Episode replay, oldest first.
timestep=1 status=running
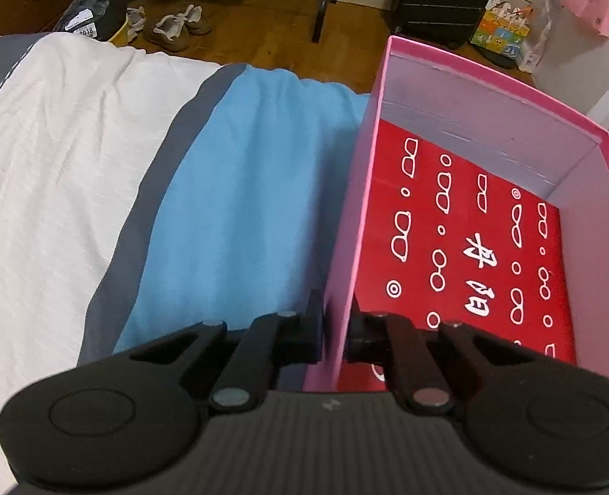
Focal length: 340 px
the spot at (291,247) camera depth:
0.245 meters
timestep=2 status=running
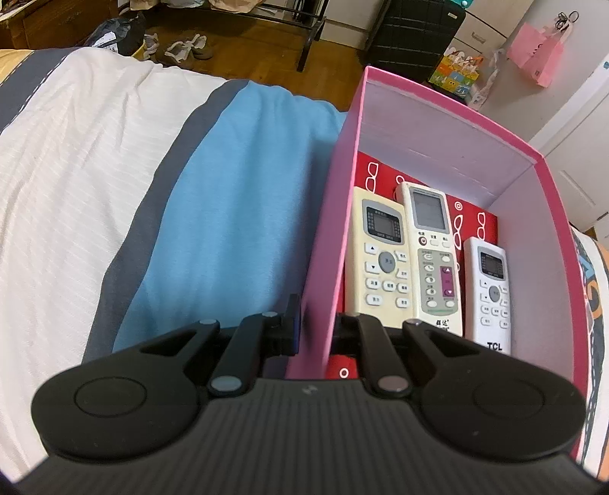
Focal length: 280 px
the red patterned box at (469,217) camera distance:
0.272 meters
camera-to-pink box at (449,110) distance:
0.218 meters
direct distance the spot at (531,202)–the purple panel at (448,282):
0.141 meters
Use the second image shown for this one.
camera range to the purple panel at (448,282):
0.212 meters
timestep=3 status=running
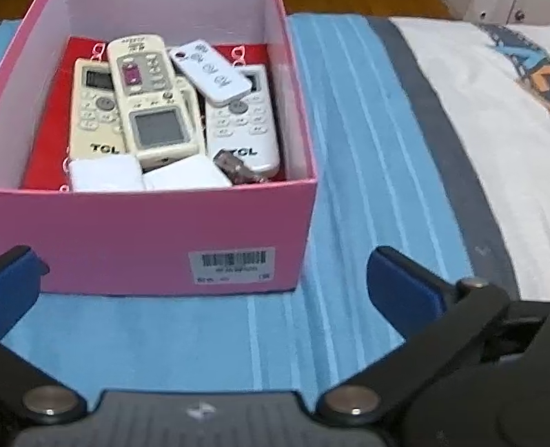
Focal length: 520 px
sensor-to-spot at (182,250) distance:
0.293 meters
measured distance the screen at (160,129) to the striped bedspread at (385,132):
0.200 meters
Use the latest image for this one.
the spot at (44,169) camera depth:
0.382 meters
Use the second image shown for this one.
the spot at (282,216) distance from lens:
0.244 meters
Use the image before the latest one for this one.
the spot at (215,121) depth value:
0.277 meters
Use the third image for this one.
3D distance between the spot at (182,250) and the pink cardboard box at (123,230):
0.036 meters
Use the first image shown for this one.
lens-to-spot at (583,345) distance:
0.193 meters
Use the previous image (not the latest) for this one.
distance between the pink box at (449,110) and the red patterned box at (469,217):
0.117 meters
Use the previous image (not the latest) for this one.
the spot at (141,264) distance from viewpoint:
0.195 meters
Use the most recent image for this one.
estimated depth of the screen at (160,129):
0.385 meters
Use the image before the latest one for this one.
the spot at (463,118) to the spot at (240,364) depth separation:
0.153 meters
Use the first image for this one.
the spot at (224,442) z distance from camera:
0.052 meters
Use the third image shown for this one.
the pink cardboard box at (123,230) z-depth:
0.276 meters
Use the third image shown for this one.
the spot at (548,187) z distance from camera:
0.403 meters
